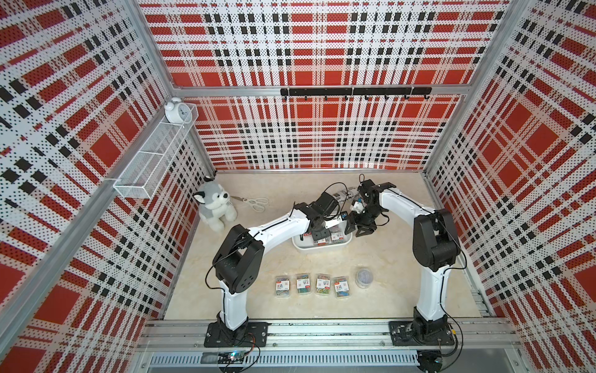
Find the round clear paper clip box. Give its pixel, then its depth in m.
(364, 276), 0.846 m
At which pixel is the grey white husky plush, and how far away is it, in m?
(216, 209), 0.936 m
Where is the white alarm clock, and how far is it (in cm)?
(176, 111), 81.0 cm
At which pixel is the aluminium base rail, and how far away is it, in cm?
(330, 333), 76.2 cm
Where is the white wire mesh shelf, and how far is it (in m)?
(141, 177), 0.698 m
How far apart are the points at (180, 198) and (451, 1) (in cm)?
122.1
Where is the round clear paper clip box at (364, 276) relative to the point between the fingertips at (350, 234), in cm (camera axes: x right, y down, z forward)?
3.7, 14.0, -8.6
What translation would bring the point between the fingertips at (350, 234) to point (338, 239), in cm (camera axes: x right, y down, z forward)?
-4.7, 2.4, 1.4
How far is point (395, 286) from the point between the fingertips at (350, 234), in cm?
25.0
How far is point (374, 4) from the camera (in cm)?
71.8
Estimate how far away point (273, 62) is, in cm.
84.9
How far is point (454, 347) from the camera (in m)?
0.715
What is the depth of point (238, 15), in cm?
73.6
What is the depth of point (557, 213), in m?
0.619
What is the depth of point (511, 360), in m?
0.711
